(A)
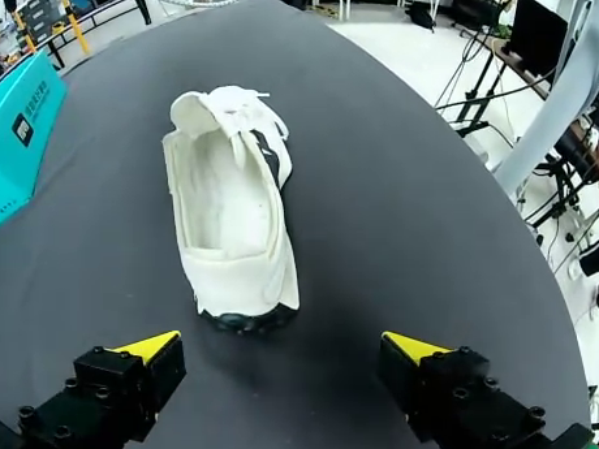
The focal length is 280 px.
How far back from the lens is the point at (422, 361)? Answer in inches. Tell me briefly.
3.0 inches or so.
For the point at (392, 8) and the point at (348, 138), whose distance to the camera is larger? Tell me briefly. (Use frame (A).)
It's the point at (392, 8).
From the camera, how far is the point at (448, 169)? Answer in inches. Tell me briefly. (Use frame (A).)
Looks like 12.7 inches.
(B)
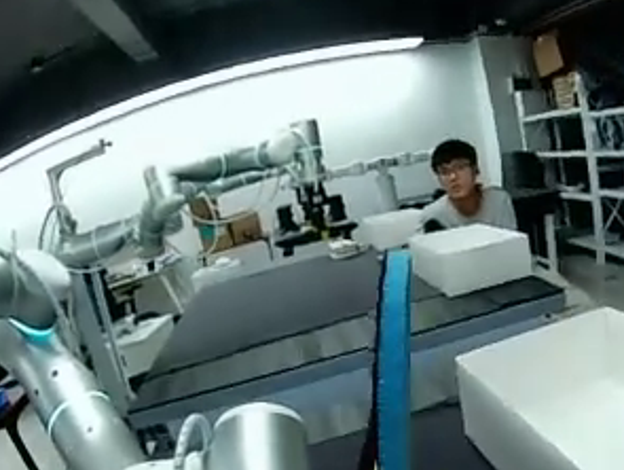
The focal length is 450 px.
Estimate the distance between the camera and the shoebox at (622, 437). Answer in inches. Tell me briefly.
The camera is 18.6 inches from the shoebox at (622, 437).
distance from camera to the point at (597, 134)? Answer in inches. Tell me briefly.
Approximately 128.6 inches.
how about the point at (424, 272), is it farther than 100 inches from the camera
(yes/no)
no
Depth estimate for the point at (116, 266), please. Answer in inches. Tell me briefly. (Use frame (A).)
Approximately 9.9 inches.
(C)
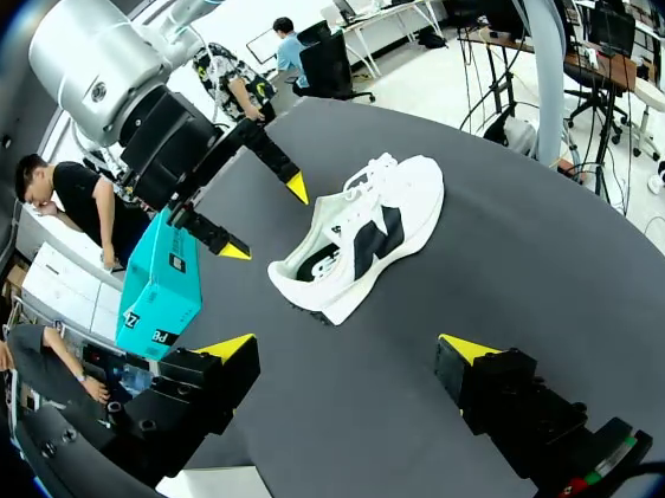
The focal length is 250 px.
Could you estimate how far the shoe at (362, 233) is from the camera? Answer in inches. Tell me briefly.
About 11.6 inches from the camera.
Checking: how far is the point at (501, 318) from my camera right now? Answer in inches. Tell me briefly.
It's roughly 9.1 inches from the lens.
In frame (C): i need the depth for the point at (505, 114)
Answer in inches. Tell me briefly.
About 27.4 inches from the camera.
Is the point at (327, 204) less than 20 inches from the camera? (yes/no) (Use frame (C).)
yes
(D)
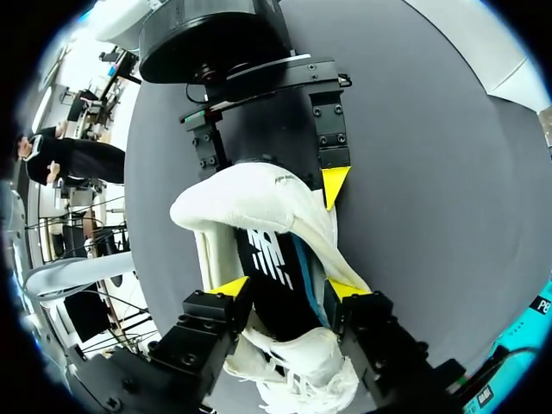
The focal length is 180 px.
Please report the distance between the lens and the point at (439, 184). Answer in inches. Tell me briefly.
The camera is 5.0 inches from the point at (439, 184).
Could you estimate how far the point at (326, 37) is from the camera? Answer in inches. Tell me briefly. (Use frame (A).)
19.7 inches from the camera.
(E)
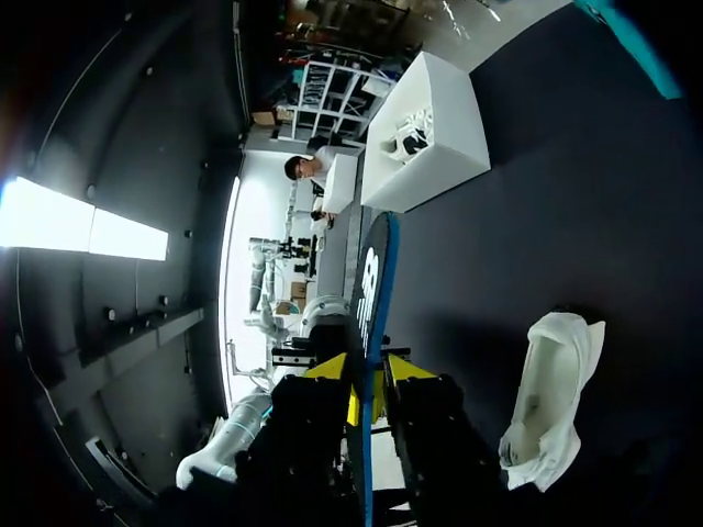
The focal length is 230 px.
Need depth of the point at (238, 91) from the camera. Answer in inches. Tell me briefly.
I'd say 111.4 inches.
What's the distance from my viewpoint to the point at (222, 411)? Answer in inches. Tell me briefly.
Somewhere near 152.0 inches.
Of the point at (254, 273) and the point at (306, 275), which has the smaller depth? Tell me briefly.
The point at (254, 273) is in front.
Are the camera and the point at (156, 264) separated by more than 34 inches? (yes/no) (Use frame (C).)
no
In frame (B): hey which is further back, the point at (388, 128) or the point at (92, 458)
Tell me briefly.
The point at (388, 128) is more distant.
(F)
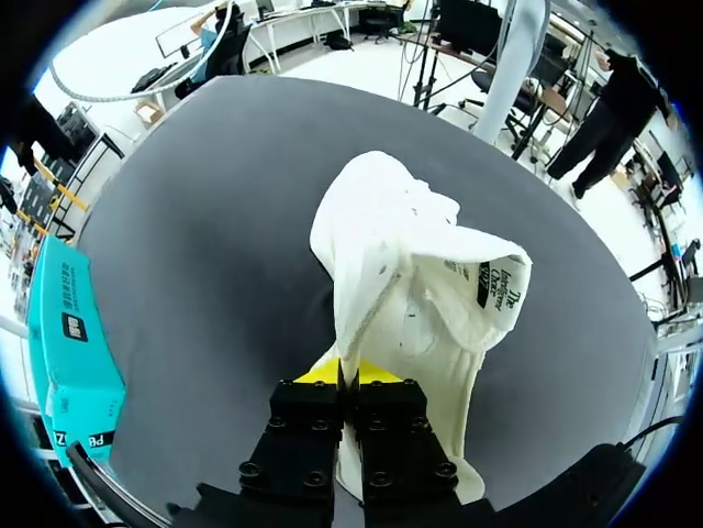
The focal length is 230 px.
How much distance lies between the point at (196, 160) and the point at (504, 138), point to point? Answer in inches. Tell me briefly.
It comes to 80.5 inches.
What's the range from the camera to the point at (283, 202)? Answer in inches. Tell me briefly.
10.9 inches from the camera.
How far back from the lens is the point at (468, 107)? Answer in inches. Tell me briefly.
57.3 inches.
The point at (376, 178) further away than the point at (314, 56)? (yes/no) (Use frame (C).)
no
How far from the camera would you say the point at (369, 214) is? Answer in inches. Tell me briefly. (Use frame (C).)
I'd estimate 11.8 inches.
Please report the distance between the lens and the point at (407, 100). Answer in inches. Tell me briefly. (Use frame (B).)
That's 181.0 inches.
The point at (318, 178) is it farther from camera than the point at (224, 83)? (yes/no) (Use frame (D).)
yes
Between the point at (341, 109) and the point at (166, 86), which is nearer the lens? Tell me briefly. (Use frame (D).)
The point at (341, 109) is in front.
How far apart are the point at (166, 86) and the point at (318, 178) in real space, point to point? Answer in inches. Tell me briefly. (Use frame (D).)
Roughly 14.1 inches in a straight line.
